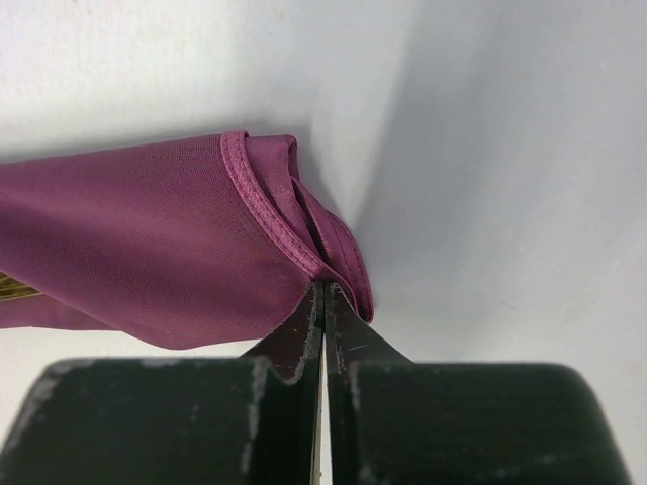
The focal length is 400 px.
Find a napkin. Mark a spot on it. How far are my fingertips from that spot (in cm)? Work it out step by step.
Where the fingertips would meet: pixel (324, 290), depth ≈ 14.9 cm
Napkin: pixel (152, 253), depth ≈ 15.5 cm
Ahead = object depth − fingertip depth = 15.5 − 14.9 = 0.6 cm
Right of the fingertips ≈ -6.8 cm
Down from the fingertips ≈ -1.4 cm
Total distance = √(ahead² + right² + down²) = √(0.6² + (-6.8)² + (-1.4)²) = 7.0 cm
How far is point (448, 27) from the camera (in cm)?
10.8
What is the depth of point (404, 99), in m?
0.119
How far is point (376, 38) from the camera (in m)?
0.115
